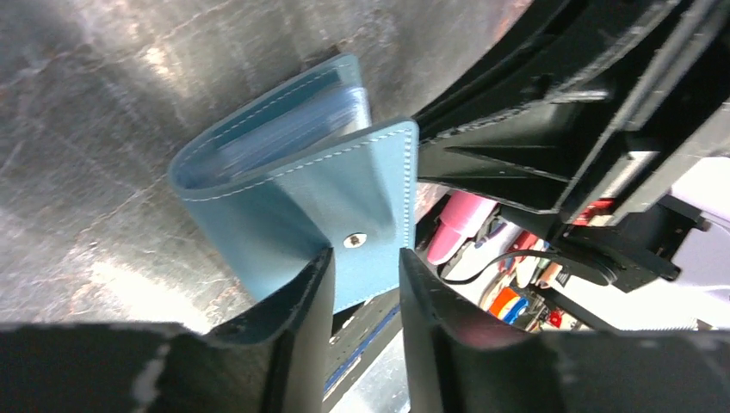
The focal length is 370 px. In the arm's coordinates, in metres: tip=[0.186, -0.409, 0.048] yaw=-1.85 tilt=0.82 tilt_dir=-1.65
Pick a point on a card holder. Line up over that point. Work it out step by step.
Card holder: pixel (293, 178)
Where the gripper would land: (366, 254)
Error right in the picture ≈ -0.021 m
Error up in the picture ≈ 0.045 m
Picture right, in the arm's axes = (cos(yaw), sin(yaw)) = (cos(-1.85), sin(-1.85)) = (-0.276, -0.961)
Picture up, in the arm's axes = (-sin(yaw), cos(yaw)) = (0.961, -0.276)
Move = error right * picture right + error up * picture up = -0.021 * (-0.276, -0.961) + 0.045 * (0.961, -0.276) = (0.049, 0.008) m
Goal = tip + move = (0.186, -0.409) + (0.049, 0.008) = (0.235, -0.401) m
Distance to move = sqrt(0.049^2 + 0.008^2) = 0.050 m
Lined up already (within 0.02 m)? 0.050 >= 0.02, so no
